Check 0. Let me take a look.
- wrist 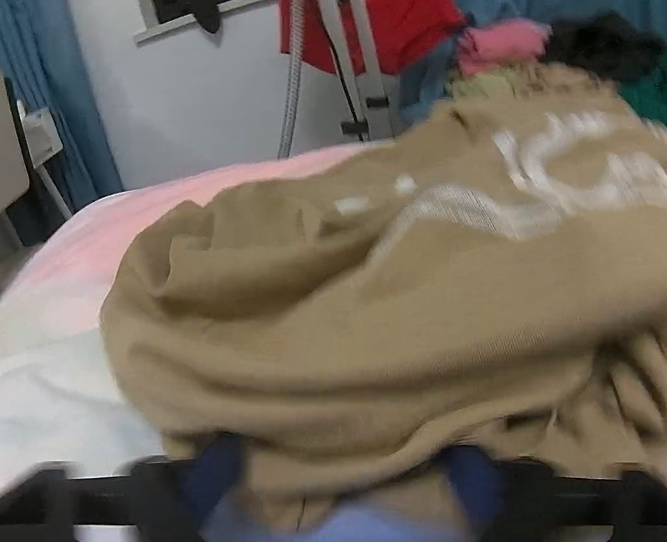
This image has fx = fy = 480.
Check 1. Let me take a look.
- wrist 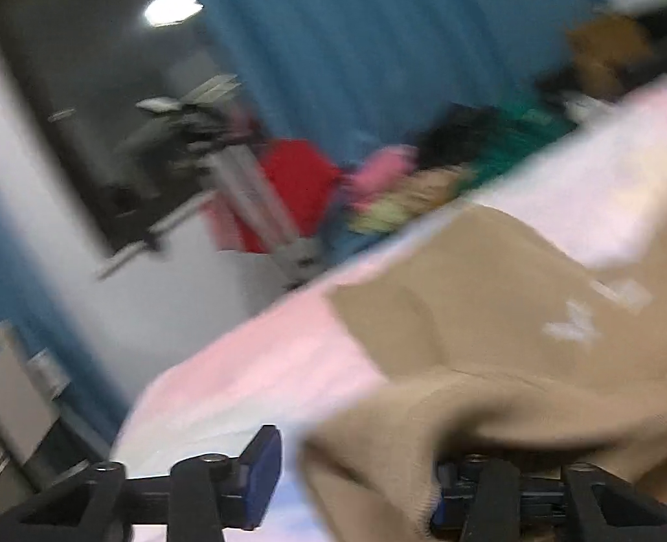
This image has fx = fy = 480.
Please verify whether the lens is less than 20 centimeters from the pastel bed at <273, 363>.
no
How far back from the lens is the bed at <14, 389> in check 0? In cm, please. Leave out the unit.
22.7
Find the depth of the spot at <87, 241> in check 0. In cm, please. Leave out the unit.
34.7
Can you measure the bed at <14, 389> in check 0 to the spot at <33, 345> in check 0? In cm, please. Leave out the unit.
3.7
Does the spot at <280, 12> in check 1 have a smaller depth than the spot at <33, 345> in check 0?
no
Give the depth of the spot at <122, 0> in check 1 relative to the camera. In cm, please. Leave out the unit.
159.7
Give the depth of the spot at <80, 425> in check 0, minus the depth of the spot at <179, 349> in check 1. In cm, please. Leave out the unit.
-153.6
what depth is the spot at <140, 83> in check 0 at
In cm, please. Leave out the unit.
138.3
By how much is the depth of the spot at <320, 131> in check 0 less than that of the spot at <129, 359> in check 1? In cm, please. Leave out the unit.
33.0
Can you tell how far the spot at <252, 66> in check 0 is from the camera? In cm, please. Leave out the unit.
133.8
